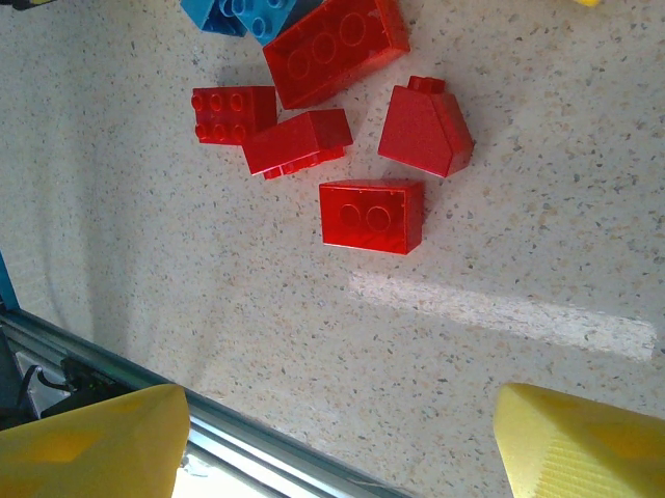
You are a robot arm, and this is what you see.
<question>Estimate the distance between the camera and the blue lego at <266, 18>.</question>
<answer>The blue lego at <266, 18> is at a depth of 196 mm.</answer>
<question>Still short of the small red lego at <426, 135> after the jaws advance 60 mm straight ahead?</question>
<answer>Yes</answer>
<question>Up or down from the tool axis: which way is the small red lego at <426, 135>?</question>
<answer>In the tool frame, pointing straight at the small red lego at <426, 135> requires the gripper to move up.</answer>
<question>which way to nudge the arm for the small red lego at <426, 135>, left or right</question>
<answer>The side of the gripper that the small red lego at <426, 135> is on is the right.</answer>
